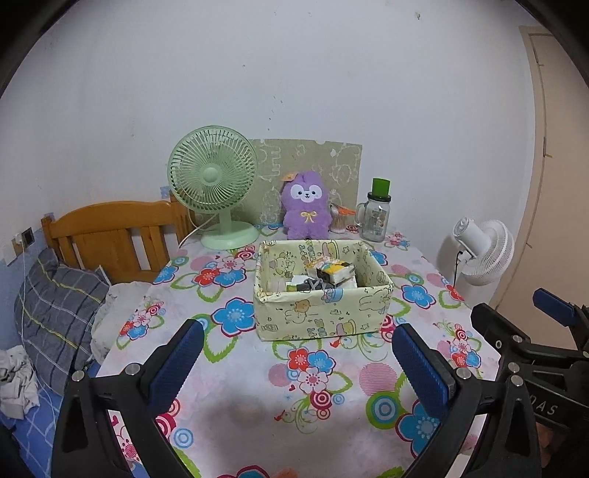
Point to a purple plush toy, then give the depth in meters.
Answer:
[306,206], 0.632 meters

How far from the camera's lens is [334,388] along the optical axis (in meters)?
0.263

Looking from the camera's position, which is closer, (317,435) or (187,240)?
(317,435)

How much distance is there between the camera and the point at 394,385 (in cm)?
25.9

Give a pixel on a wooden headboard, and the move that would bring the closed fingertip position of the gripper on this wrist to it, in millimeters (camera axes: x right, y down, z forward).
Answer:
(110,228), offset (-745, -150, 547)

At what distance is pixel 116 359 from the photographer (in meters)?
0.256

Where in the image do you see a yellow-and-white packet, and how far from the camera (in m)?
(333, 270), 0.358 m

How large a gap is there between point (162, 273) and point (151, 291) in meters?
0.074

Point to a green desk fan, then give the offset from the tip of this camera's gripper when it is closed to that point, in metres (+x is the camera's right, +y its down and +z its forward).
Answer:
(215, 184), offset (-0.183, -0.200, 0.342)

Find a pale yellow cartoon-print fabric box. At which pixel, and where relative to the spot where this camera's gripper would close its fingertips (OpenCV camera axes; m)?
(320, 314), offset (0.034, 0.046, 0.179)

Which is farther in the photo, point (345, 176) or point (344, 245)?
point (345, 176)

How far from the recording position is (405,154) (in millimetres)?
683

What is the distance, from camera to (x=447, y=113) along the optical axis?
59.2 centimetres

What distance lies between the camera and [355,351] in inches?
12.56

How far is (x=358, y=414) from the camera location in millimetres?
225

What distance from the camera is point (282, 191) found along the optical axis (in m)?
0.672

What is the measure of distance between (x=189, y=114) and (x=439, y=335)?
2.899 ft

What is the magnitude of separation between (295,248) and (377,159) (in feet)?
1.646

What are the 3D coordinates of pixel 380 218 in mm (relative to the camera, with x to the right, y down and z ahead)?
(249, -115, 632)

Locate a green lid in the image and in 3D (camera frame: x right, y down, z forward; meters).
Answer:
(381, 187), at (0.243, -0.200, 0.598)

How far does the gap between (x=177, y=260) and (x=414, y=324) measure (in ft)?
1.874

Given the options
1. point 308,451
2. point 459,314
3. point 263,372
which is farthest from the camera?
point 459,314

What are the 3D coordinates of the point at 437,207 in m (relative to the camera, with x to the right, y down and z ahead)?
(0.576, -0.202, 0.785)
